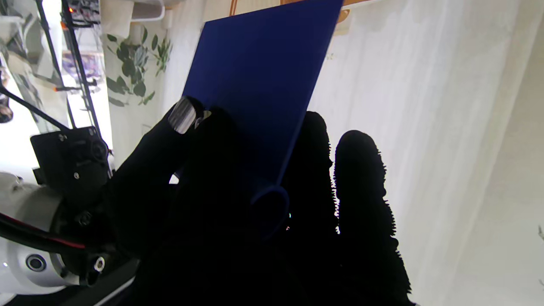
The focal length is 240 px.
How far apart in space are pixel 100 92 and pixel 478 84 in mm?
1275

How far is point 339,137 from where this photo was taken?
1.326 feet

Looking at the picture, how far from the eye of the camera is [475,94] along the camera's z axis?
0.926ft

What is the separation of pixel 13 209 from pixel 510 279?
47.5 centimetres

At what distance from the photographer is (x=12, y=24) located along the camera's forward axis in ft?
3.46

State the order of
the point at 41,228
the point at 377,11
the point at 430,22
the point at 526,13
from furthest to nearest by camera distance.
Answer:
the point at 377,11 > the point at 430,22 > the point at 526,13 > the point at 41,228

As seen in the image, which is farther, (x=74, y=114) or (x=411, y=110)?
(x=74, y=114)

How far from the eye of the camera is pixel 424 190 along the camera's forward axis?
31.7 centimetres

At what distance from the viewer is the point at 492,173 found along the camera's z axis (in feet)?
0.89

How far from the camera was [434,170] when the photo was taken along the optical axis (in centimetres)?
30.9

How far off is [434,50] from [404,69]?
0.04m

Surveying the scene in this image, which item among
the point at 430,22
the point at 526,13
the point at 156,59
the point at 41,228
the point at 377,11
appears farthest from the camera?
the point at 156,59

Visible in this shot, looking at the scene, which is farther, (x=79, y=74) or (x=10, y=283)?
(x=79, y=74)

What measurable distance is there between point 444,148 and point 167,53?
861mm

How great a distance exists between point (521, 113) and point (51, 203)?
0.44 meters

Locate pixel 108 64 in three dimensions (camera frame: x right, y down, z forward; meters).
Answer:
(-0.673, -0.364, 0.950)

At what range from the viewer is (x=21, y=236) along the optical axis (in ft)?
0.42

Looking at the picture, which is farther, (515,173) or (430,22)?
(430,22)

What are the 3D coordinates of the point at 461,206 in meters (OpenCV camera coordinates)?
(0.231, 0.065, 0.290)

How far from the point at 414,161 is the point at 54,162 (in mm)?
382

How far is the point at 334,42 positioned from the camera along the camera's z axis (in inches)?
16.34

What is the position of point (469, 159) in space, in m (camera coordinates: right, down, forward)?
(0.235, 0.007, 0.284)

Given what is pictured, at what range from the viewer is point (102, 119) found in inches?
41.12
